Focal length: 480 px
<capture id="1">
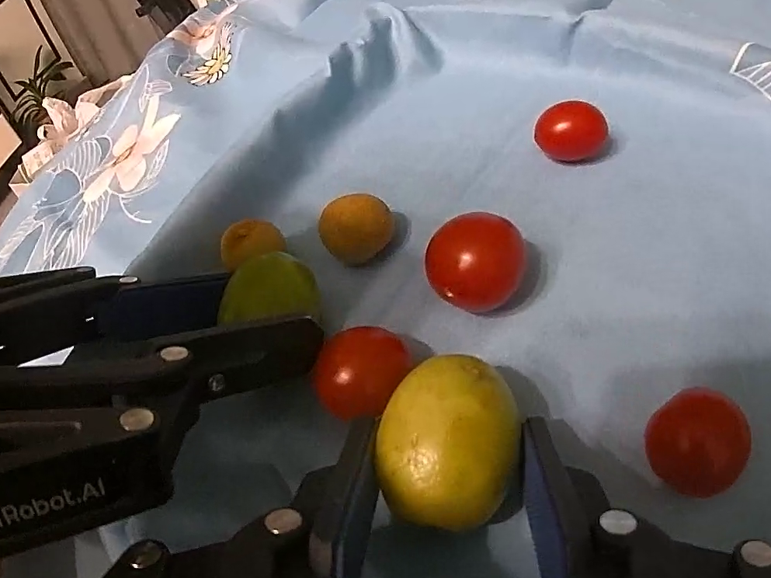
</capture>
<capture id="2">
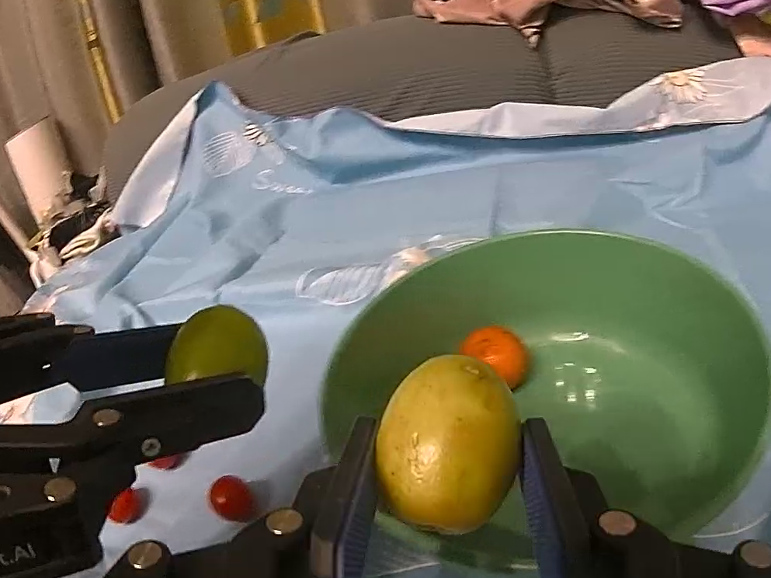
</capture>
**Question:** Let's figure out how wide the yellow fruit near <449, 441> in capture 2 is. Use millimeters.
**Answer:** 33 millimetres

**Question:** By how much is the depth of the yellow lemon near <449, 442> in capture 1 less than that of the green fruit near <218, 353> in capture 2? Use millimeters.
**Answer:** 29 millimetres

